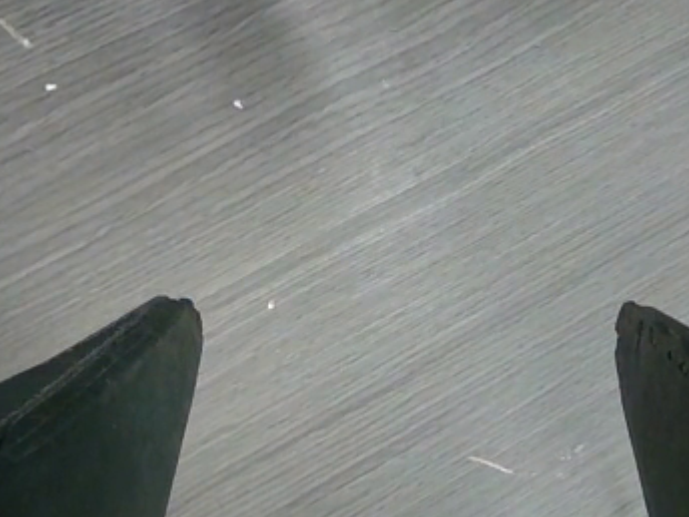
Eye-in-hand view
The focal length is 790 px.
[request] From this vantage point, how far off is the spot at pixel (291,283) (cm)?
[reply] 28.5cm.
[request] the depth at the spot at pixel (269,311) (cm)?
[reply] 28.7cm.
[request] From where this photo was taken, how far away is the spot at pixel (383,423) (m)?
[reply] 0.317m.
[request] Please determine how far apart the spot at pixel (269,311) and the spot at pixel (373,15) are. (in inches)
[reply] 4.3in.
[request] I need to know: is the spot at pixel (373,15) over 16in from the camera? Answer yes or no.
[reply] No.
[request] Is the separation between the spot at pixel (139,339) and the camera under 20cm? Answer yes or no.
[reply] Yes.
